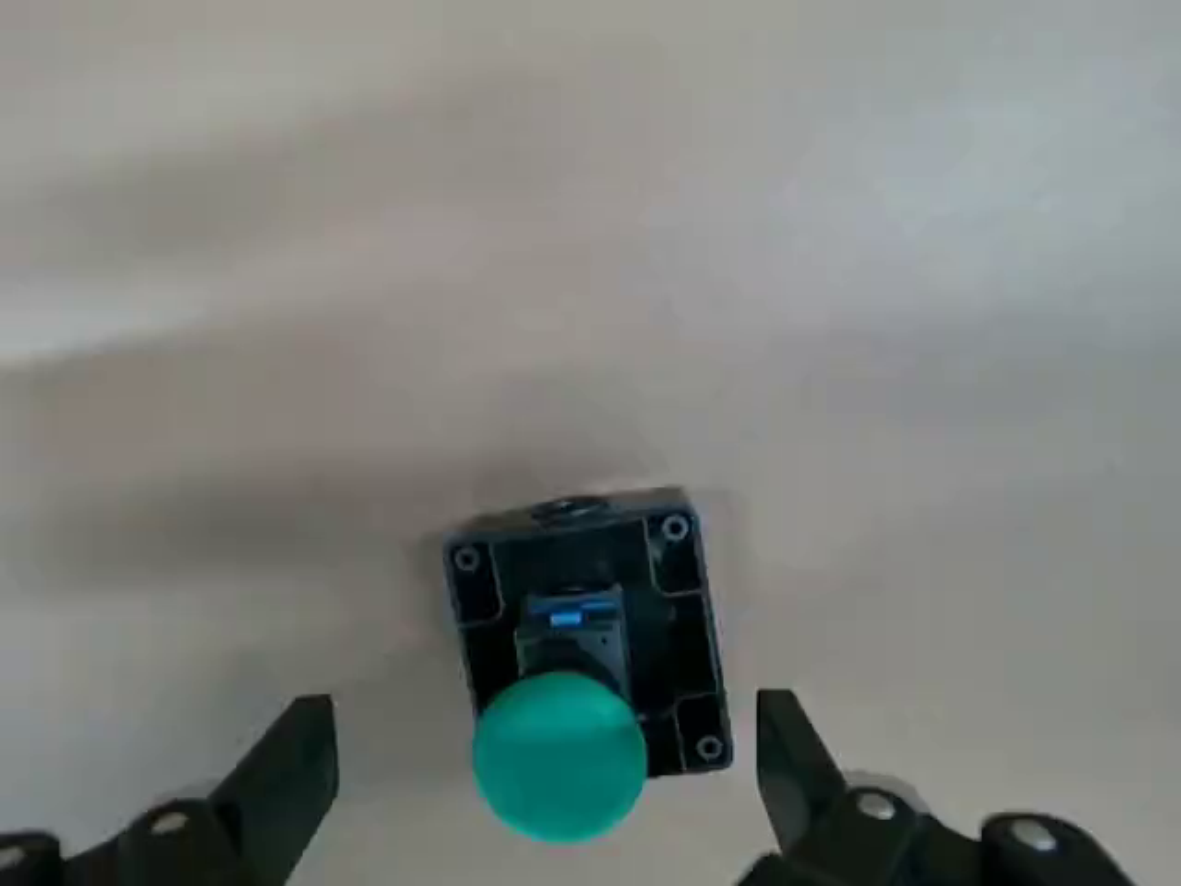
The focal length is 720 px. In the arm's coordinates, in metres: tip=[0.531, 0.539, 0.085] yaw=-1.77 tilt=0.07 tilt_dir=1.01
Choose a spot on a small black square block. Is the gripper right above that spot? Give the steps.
Small black square block: pixel (589, 621)
Where the gripper would land: (560, 673)
Offset right in the picture: about 0.005 m
Offset up in the picture: about 0.004 m
Picture right, in the arm's axes = (cos(yaw), sin(yaw)) = (cos(-1.77), sin(-1.77)) = (-0.198, -0.980)
Picture up, in the arm's axes = (-sin(yaw), cos(yaw)) = (0.980, -0.198)
Move = offset right * picture right + offset up * picture up = 0.005 * (-0.198, -0.980) + 0.004 * (0.980, -0.198) = (0.003, -0.006) m
Target = tip + move = (0.531, 0.539) + (0.003, -0.006) = (0.534, 0.533) m
Distance to move = sqrt(0.003^2 + (-0.006)^2) = 0.007 m
Lined up (within 0.02 m)? 0.007 < 0.02, so yes
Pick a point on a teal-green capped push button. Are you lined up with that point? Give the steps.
Teal-green capped push button: pixel (560, 754)
Where the gripper would land: (560, 673)
Offset right in the picture: about 0.000 m
Offset up in the picture: about -0.016 m
Picture right, in the arm's axes = (cos(yaw), sin(yaw)) = (cos(-1.77), sin(-1.77)) = (-0.198, -0.980)
Picture up, in the arm's axes = (-sin(yaw), cos(yaw)) = (0.980, -0.198)
Move = offset right * picture right + offset up * picture up = 0.000 * (-0.198, -0.980) + (-0.016) * (0.980, -0.198) = (-0.016, 0.003) m
Target = tip + move = (0.531, 0.539) + (-0.016, 0.003) = (0.515, 0.542) m
Distance to move = sqrt((-0.016)^2 + 0.003^2) = 0.016 m
Lined up (within 0.02 m)? 0.016 < 0.02, so yes
